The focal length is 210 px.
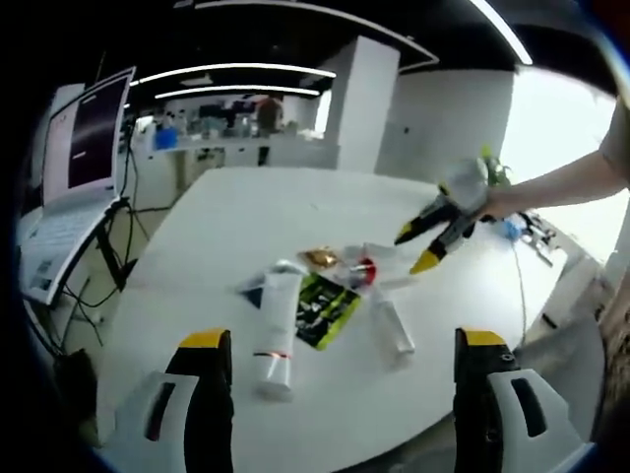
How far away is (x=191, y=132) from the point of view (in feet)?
11.768

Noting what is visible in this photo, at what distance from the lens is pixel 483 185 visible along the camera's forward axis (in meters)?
0.242

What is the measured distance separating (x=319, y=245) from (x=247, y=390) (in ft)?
1.040

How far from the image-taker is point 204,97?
329.3 cm

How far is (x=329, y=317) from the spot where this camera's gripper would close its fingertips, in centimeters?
16.1

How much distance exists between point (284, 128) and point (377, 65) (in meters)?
2.207

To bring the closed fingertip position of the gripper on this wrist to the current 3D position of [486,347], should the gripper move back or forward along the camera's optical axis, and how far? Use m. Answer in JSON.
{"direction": "back", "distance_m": 0.054}

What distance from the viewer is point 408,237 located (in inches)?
14.08

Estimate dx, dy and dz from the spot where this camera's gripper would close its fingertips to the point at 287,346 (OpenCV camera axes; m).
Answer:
(-0.049, 0.061, 0.077)

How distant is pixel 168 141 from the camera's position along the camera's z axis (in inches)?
65.18

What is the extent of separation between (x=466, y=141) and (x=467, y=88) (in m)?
0.799

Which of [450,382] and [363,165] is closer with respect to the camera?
[450,382]

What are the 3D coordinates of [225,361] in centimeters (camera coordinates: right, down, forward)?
(-5.2, 5.6, 7.7)

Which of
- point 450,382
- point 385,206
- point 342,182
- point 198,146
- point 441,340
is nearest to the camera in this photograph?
point 450,382

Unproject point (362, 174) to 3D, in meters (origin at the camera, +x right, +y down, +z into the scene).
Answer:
(0.160, -0.395, 1.176)

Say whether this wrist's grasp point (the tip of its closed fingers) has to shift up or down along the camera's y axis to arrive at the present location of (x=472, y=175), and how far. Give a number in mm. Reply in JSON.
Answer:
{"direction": "up", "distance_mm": 145}

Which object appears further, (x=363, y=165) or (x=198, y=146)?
(x=363, y=165)

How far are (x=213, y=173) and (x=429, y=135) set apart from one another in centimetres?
282.8

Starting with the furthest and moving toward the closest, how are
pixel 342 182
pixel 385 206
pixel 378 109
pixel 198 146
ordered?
1. pixel 378 109
2. pixel 198 146
3. pixel 342 182
4. pixel 385 206

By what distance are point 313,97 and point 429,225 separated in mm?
5514

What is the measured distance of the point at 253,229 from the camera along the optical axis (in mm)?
451

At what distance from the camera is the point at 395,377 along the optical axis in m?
0.206

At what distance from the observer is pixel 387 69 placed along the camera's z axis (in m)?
2.077

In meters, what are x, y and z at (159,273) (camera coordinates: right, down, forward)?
(-0.310, 0.055, 0.269)

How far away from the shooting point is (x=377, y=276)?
1.234 ft

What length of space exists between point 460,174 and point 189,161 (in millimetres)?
3114

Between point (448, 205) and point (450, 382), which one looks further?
point (448, 205)
